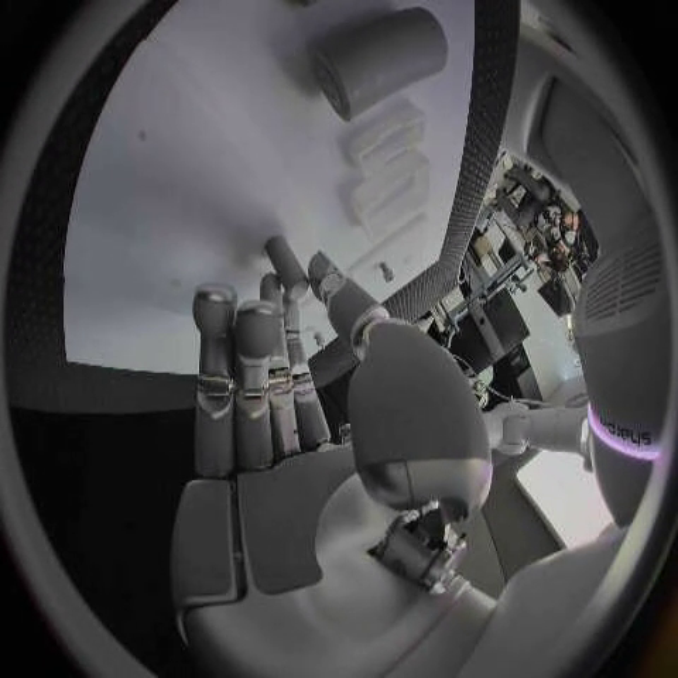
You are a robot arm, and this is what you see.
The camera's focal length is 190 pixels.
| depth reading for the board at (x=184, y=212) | 7 centimeters |
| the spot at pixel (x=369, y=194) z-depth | 14 centimeters |
